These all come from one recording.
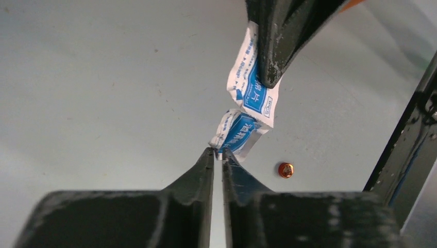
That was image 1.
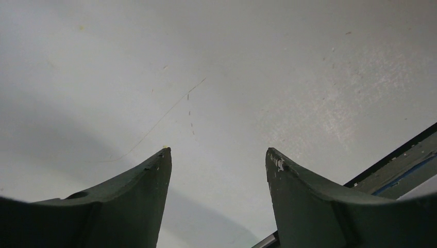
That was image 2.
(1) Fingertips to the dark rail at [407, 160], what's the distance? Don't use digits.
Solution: forty-one centimetres
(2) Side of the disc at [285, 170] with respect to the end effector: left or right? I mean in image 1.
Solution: right
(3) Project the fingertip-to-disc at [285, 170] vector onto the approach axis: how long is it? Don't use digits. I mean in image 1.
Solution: ten centimetres
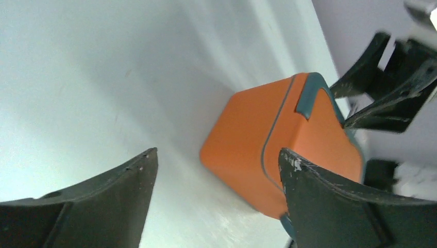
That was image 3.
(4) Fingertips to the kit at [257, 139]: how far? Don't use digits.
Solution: twelve centimetres
